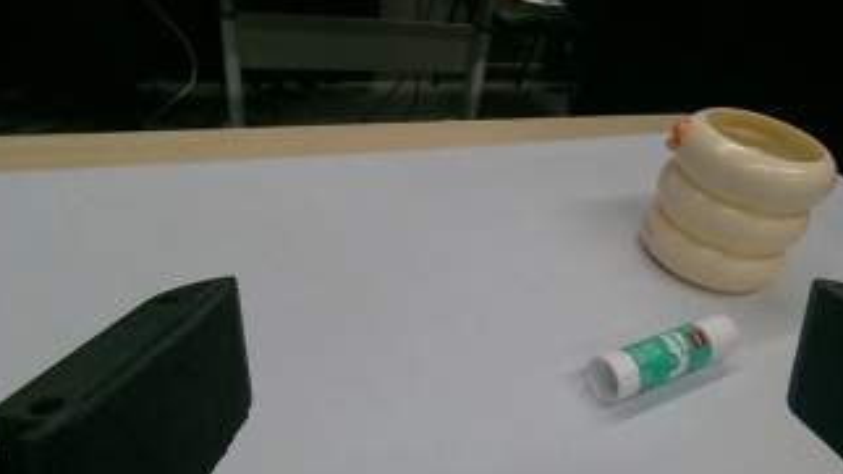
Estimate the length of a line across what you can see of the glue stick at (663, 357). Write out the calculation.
Real span ≈ 2.3 cm
Opposite edges: (656, 337), (671, 379)
Apparent span = √((671 - 656)² + (379 - 337)²) = 45 px
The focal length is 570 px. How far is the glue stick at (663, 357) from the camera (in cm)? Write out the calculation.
Depth = focal length × real span / apparent span = 570 × 2.3 / 45 = 29.1 cm
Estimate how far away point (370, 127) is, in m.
0.540
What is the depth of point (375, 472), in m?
0.241
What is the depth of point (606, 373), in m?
0.288
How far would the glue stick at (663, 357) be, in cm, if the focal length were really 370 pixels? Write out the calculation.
Depth = focal length × real span / apparent span = 370 × 2.3 / 45 = 18.9 cm
